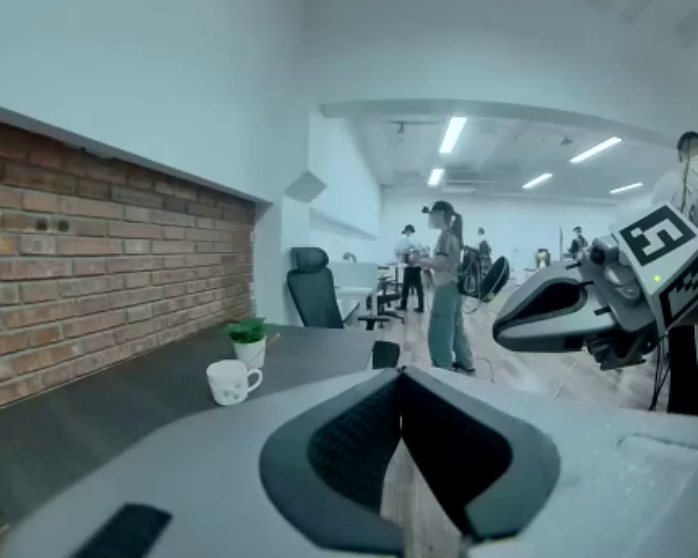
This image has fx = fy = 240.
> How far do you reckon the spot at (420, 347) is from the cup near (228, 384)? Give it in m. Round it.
2.5
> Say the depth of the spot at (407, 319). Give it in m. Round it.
3.8
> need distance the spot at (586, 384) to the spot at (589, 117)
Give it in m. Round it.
2.2
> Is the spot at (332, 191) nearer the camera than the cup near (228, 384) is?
No.
